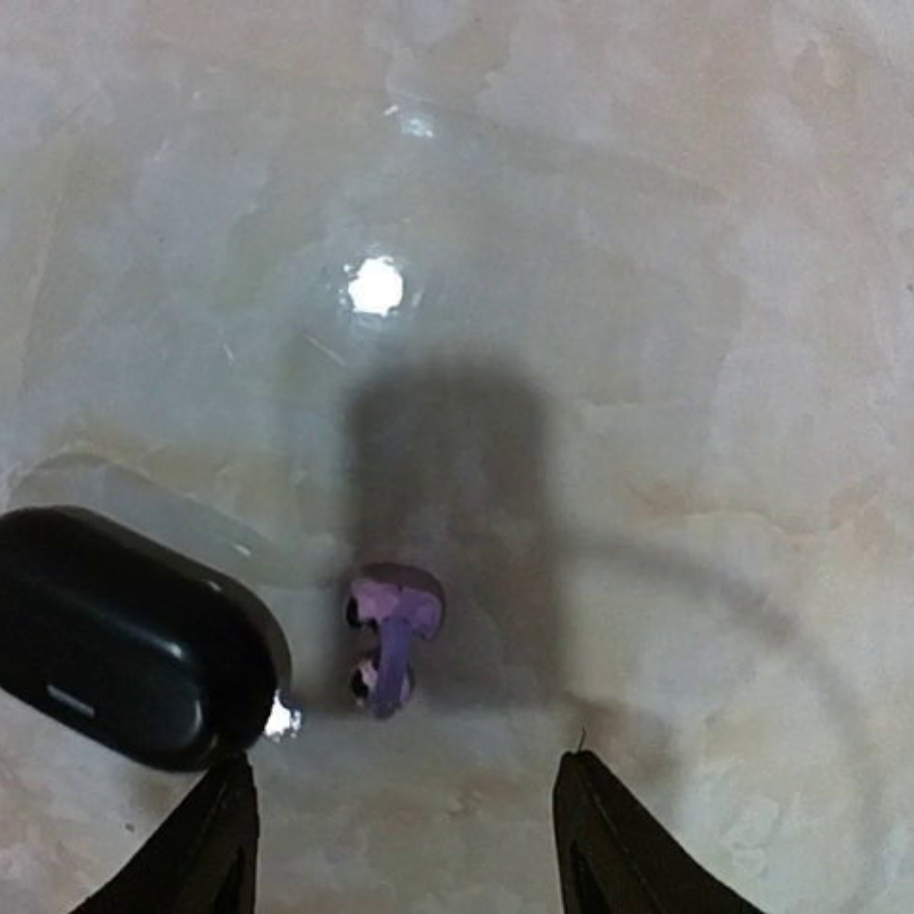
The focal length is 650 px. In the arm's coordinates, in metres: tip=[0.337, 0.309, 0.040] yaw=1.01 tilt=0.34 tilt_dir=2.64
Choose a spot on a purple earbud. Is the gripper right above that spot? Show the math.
Purple earbud: at (395, 638)
Spot straight below the gripper: (406, 704)
Offset right in the image ≈ -0.001 m
Offset up in the image ≈ 0.019 m
Image right, in the arm's axes = (cos(yaw), sin(yaw)) = (cos(1.01), sin(1.01)) = (0.532, 0.847)
Image up, in the arm's axes = (-sin(yaw), cos(yaw)) = (-0.847, 0.532)
Move = offset right · image right + offset up · image up = -0.001 · (0.532, 0.847) + 0.019 · (-0.847, 0.532) = (-0.017, 0.009) m
Goal = tip + move = (0.337, 0.309) + (-0.017, 0.009) = (0.320, 0.318) m
Distance to move = √((-0.017)² + 0.009²) = 0.019 m
Lined up (within 0.02 m)? 0.019 < 0.02, so yes
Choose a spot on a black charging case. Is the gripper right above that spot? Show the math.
Black charging case: at (119, 638)
Spot straight below the gripper: (406, 704)
Offset right in the image ≈ -0.047 m
Offset up in the image ≈ 0.022 m
Image right, in the arm's axes = (cos(yaw), sin(yaw)) = (cos(1.01), sin(1.01)) = (0.532, 0.847)
Image up, in the arm's axes = (-sin(yaw), cos(yaw)) = (-0.847, 0.532)
Move = offset right · image right + offset up · image up = -0.047 · (0.532, 0.847) + 0.022 · (-0.847, 0.532) = (-0.044, -0.028) m
Goal = tip + move = (0.337, 0.309) + (-0.044, -0.028) = (0.293, 0.281) m
Distance to move = √((-0.044)² + (-0.028)²) = 0.052 m
Lined up (within 0.02 m)? 0.052 ≥ 0.02, so no
